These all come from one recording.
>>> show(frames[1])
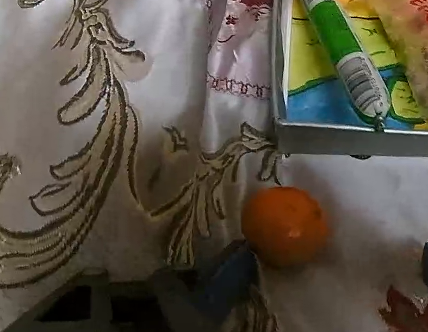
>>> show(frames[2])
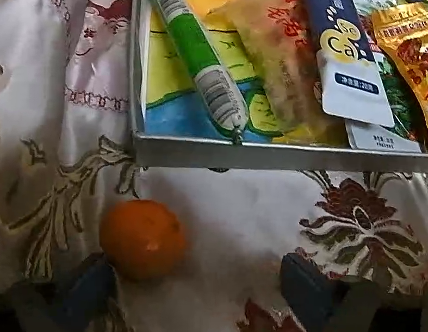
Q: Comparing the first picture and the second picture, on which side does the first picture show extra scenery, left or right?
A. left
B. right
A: A. left
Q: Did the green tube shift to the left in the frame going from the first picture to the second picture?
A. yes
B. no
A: A. yes
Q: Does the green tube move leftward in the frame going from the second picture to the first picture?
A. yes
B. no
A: B. no
